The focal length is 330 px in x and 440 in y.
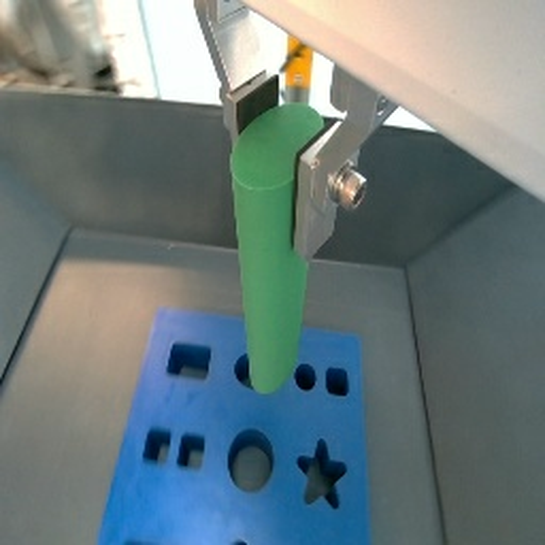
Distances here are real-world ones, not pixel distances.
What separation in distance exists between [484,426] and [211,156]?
0.372m

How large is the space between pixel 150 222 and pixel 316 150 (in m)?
0.398

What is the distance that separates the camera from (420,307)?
0.431 m

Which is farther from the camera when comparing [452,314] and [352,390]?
[452,314]

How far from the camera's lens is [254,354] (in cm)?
20.9

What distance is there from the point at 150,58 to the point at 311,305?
0.316 m

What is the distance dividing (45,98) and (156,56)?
138 millimetres

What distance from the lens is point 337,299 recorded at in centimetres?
44.6

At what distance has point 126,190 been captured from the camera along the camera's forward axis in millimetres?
443

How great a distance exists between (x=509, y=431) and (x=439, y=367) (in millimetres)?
84

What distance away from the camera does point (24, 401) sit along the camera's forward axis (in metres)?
0.373

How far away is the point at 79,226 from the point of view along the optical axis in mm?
481

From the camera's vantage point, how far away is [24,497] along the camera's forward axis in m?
0.331

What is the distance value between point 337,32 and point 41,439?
0.421 meters

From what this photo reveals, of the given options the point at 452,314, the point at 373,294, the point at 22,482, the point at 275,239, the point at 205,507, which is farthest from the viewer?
the point at 373,294

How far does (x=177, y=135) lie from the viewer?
1.308 ft

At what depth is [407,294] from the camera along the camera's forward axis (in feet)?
1.485

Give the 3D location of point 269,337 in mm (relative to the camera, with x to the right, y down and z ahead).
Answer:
(2, 28, 189)

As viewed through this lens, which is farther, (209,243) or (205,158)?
(209,243)

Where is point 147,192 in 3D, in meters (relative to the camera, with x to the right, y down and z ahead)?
(-0.158, -0.080, 0.442)

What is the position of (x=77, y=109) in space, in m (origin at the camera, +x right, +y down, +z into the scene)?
(-0.224, -0.145, 0.390)

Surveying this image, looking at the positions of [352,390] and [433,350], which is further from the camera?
[433,350]

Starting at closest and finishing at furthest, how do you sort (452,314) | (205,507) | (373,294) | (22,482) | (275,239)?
(275,239), (205,507), (22,482), (452,314), (373,294)
